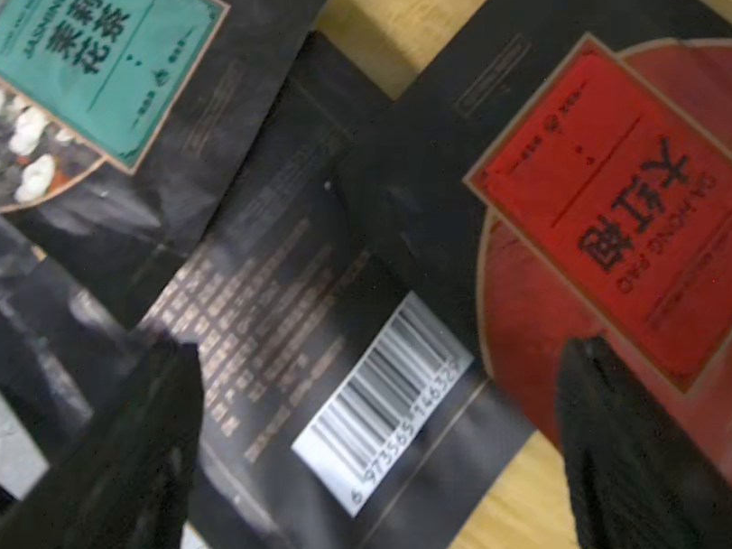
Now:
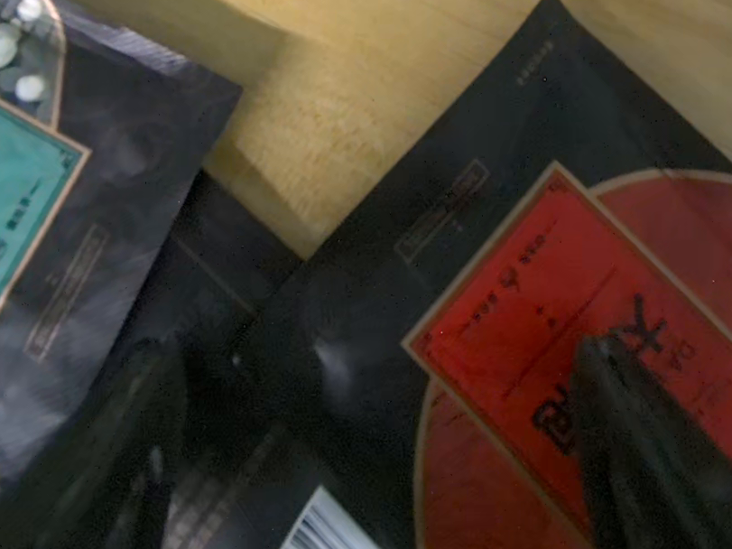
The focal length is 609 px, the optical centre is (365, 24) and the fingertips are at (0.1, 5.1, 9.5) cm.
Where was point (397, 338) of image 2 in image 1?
[458, 176]
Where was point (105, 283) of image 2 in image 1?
[243, 102]
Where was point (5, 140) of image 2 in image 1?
out of view
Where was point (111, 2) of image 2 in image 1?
out of view
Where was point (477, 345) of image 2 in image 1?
[526, 180]
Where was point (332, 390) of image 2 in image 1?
[405, 220]
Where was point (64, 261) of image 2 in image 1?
[212, 86]
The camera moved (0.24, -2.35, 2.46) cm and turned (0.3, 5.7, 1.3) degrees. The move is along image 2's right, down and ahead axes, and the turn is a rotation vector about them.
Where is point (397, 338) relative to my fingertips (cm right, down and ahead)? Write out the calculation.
Match in image 1: (458, 176)
Lens distortion: small
Corrected for the turn = (458, 176) rotated by (-0.3, -5.7, -1.3) degrees = (400, 176)
Parallax in y = 176 − 338 = -162 px
Pixels from centre = 176 − 24 = 152 px
Depth = (focal length × move down − pixels from centre × move ahead) / parallax = (609 × (-2.35) − 152 × 2.46) / (-162) = (-1431.15 − 373.92) / (-162) = -1805.07 / (-162) = 11.1 cm
Right of the camera ≈ 0.6 cm
Down from the camera ≈ 5.4 cm
From the fingertips = (right, down, depth) − fingertips = (0.6, 5.4, 11.1) − (0.1, 5.1, 9.5) = (0.5, 0.3, 1.6) cm
Between the fingers? maybe
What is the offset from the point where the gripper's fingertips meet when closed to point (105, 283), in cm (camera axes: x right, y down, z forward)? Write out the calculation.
Match in image 1: (243, 102)
Lens distortion: small
Corrected for the turn = (243, 102) rotated by (-0.3, -5.7, -1.3) degrees = (180, 111)
Parallax in y = 111 − 283 = -172 px
Pixels from centre = 111 − 24 = 87 px
Depth = (focal length × move down − pixels from centre × move ahead) / parallax = (609 × (-2.35) − 87 × 2.46) / (-172) = (-1431.15 − 214.02) / (-172) = -1645.17 / (-172) = 9.6 cm
Right of the camera ≈ -4.1 cm
Down from the camera ≈ 3.8 cm
From the fingertips = (right, down, depth) − fingertips = (-4.1, 3.8, 9.6) − (0.1, 5.1, 9.5) = (-4.2, -1.3, 0.1) cm
Between the fingers? maybe
